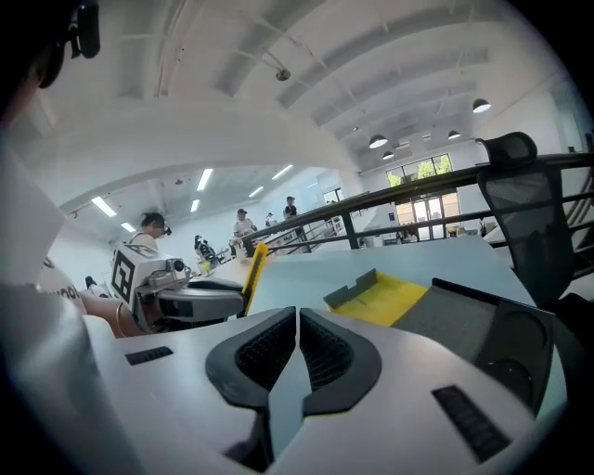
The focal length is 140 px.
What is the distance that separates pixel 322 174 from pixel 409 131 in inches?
146.30

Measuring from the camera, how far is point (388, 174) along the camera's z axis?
520.9 centimetres

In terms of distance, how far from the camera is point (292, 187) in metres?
5.271

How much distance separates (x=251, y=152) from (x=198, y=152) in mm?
922

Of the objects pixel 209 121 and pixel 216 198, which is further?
pixel 216 198

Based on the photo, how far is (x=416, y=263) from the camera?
1.295 ft

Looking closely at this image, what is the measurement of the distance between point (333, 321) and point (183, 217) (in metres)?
5.504

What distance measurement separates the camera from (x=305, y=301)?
45.4 cm

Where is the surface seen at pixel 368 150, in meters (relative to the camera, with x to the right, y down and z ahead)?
(2.864, -3.600, 4.909)

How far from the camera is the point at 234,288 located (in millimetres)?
165

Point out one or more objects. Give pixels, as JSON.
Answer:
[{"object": "knife", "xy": [253, 263]}]

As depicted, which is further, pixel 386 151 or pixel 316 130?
pixel 386 151

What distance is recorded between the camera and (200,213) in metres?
4.276

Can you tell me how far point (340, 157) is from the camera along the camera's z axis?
4.410 meters

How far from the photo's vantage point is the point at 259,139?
2291 mm

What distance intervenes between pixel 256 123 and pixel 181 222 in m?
3.879

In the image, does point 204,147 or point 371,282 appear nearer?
point 371,282

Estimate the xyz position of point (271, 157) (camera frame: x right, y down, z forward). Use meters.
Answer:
(-0.525, -1.571, 2.490)
